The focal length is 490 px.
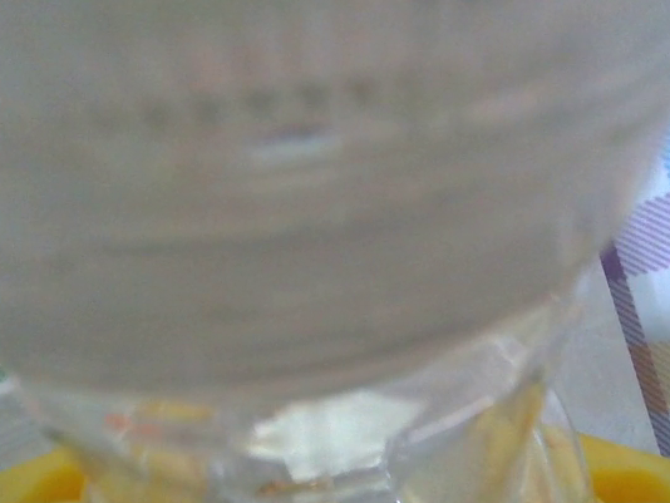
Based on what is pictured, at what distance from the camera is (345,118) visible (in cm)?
21.4

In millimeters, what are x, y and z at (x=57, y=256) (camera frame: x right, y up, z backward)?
(-111, -2, -198)

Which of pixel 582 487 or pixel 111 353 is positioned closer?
pixel 582 487

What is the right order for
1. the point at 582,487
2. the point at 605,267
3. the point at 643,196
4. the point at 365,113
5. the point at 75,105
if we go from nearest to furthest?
the point at 582,487 → the point at 75,105 → the point at 365,113 → the point at 643,196 → the point at 605,267

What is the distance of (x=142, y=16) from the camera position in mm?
182

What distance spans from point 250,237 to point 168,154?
0.048 meters

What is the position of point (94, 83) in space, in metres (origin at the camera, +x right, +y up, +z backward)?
(-0.091, 0.064, -0.188)

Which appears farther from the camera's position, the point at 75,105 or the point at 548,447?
the point at 75,105

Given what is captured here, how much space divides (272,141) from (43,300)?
0.112 metres

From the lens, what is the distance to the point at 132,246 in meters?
0.205

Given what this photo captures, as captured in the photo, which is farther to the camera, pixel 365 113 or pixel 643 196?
pixel 643 196

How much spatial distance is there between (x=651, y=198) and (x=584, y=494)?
657 millimetres

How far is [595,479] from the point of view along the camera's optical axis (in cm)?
6.9

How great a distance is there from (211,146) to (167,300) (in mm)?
67

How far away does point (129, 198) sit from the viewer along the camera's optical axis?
8.00 inches

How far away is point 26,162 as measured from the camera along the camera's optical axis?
0.190m

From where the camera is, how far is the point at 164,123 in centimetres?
20.0

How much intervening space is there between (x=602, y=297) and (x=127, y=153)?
1.826 ft

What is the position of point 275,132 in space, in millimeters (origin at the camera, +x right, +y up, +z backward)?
(-25, 51, -210)

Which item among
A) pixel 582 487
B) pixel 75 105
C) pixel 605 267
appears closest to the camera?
pixel 582 487

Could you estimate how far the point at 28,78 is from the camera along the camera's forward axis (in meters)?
0.182

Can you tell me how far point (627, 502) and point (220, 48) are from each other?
18.9 centimetres

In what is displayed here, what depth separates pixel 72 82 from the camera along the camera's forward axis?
18.6cm
